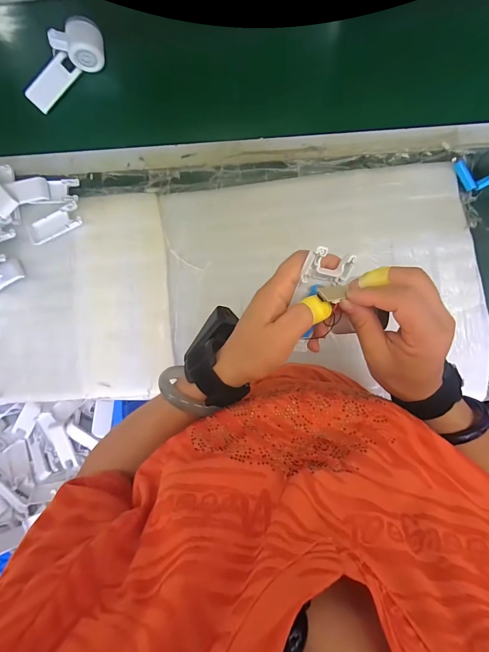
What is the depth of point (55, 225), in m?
0.557
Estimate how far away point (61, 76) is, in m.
0.552
